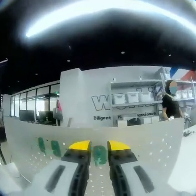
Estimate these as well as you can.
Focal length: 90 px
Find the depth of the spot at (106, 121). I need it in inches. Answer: 99.8 inches
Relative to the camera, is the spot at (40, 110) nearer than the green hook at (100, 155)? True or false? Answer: false
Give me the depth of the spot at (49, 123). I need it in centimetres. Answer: 292.6 centimetres
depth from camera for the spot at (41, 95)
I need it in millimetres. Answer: 3790 millimetres
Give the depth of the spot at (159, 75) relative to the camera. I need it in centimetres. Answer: 213.5 centimetres
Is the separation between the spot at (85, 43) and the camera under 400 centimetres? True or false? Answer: true
